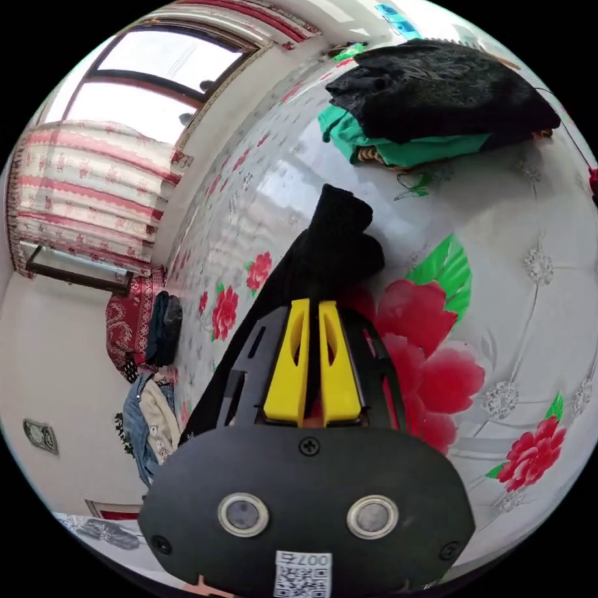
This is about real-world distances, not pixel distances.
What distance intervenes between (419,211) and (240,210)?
0.523 metres

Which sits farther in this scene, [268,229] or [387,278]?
[268,229]

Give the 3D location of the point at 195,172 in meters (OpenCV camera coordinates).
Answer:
(-0.871, -1.067, 1.192)

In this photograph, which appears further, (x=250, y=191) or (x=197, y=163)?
(x=197, y=163)

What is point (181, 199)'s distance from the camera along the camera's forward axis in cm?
132.5

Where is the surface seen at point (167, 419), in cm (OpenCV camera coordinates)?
(-69.9, 62.0, 68.2)

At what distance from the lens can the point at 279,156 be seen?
0.452 m

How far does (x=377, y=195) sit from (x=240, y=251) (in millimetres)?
348

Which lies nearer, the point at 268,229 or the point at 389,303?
the point at 389,303

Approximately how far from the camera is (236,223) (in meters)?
0.524

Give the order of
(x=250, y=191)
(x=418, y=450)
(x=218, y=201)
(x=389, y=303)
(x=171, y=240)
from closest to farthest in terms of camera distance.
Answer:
(x=418, y=450), (x=389, y=303), (x=250, y=191), (x=218, y=201), (x=171, y=240)

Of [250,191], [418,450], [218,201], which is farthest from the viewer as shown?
[218,201]

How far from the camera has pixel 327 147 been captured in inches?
11.90

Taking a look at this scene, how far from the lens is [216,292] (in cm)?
51.0

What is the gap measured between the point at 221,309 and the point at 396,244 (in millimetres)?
424

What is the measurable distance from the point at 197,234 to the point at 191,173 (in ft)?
2.536

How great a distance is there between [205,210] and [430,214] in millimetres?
1205

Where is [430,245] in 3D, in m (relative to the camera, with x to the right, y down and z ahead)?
(0.133, -0.056, 0.152)

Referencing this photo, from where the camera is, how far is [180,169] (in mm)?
1088

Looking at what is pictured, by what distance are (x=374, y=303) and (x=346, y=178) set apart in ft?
0.684

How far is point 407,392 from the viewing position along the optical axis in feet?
0.462

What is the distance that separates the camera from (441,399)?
0.385 ft

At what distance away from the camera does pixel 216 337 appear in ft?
1.467
